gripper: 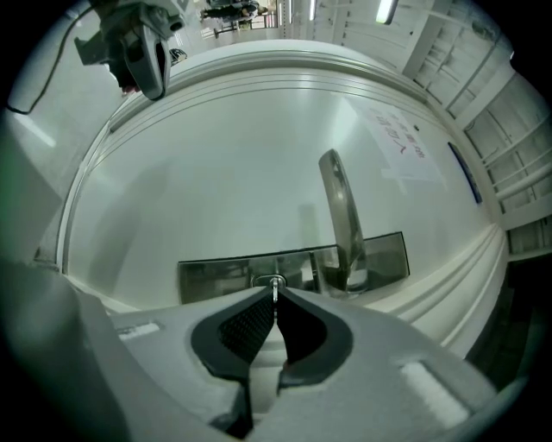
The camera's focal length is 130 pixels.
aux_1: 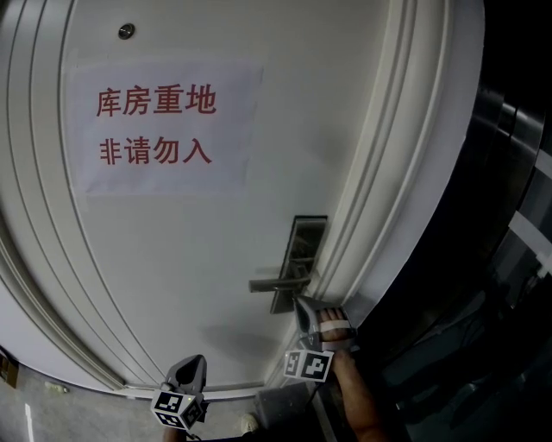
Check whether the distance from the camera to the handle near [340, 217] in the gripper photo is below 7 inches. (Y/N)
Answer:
Y
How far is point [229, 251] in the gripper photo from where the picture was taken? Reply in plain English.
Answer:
6.2 inches.
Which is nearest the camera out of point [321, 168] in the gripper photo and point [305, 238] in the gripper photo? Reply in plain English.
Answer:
Closer: point [321, 168] in the gripper photo
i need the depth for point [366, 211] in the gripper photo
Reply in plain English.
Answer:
Approximately 6.6 inches.
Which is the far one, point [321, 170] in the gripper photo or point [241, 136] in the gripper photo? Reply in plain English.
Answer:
It's point [241, 136] in the gripper photo.
